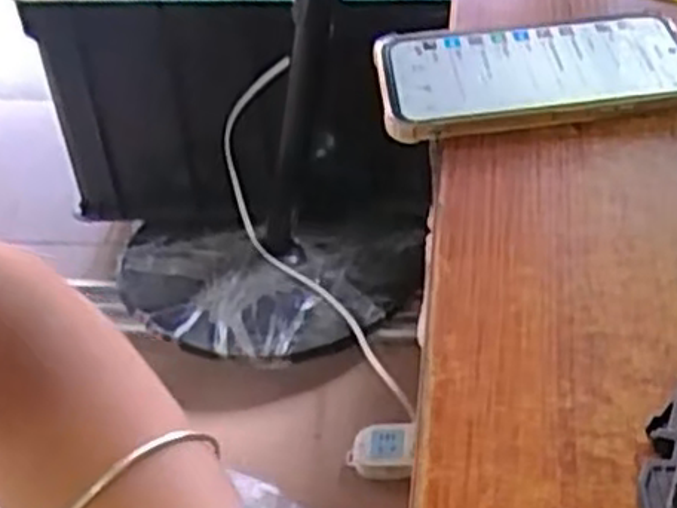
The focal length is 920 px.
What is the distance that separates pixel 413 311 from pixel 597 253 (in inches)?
27.90

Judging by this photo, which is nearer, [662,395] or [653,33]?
[662,395]

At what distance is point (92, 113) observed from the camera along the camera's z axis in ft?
3.828

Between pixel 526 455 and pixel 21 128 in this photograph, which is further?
pixel 21 128

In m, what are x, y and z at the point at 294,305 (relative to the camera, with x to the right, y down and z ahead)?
(-0.044, 0.057, 1.078)

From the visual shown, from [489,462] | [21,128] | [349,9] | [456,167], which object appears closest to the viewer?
[489,462]

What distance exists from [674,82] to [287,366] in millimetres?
661

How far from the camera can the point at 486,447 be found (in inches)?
13.23

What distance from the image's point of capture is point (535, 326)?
14.69 inches

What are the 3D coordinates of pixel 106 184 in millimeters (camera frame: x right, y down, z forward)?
(-283, -90, 1232)

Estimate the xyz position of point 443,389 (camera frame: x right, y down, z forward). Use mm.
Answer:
(41, 52, 357)

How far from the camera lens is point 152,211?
1.243 metres

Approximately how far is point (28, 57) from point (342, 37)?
864 mm

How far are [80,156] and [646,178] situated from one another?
0.913 metres

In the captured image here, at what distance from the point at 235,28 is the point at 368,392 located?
1.351ft

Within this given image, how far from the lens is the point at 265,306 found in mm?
1077

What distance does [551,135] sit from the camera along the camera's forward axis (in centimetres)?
45.6

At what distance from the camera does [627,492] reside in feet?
1.047

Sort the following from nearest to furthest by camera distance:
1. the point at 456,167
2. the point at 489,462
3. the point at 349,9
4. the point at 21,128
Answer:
the point at 489,462, the point at 456,167, the point at 349,9, the point at 21,128

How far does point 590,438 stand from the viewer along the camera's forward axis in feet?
1.095

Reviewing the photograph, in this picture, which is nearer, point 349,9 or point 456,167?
point 456,167

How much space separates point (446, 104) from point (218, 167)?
2.440 feet

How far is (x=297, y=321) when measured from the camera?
1.065m
